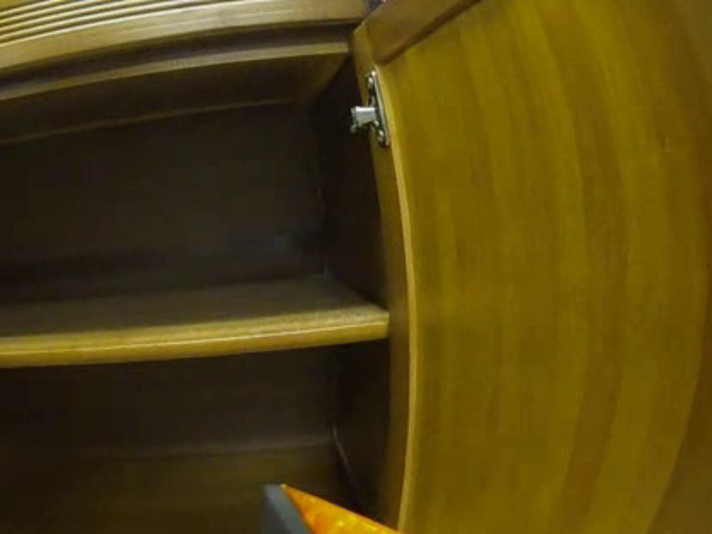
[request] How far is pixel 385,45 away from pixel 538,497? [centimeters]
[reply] 31.7
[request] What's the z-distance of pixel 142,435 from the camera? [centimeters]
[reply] 80.2
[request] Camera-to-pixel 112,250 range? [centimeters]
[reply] 75.1
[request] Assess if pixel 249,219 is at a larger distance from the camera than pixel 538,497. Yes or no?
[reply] Yes
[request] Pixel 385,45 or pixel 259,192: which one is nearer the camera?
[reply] pixel 385,45
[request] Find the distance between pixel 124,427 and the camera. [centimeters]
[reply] 79.4
